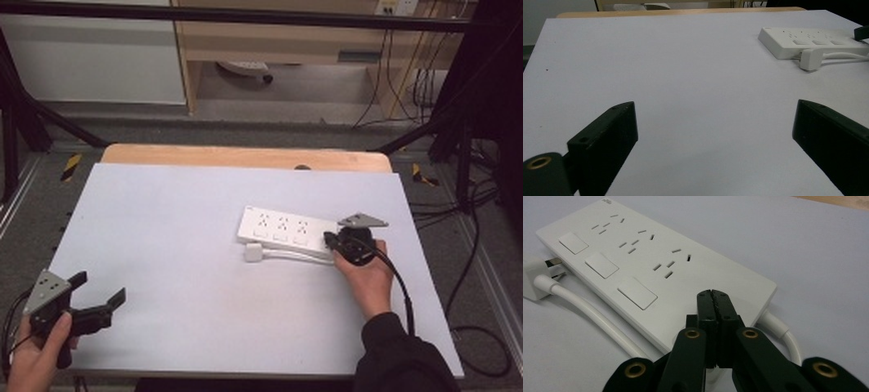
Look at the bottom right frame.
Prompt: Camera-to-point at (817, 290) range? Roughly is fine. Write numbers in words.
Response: one hundred fifty-four millimetres

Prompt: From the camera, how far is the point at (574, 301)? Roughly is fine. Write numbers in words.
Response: one hundred twenty-eight millimetres

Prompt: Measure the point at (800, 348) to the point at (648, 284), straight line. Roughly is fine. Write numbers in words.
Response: one hundred nineteen millimetres

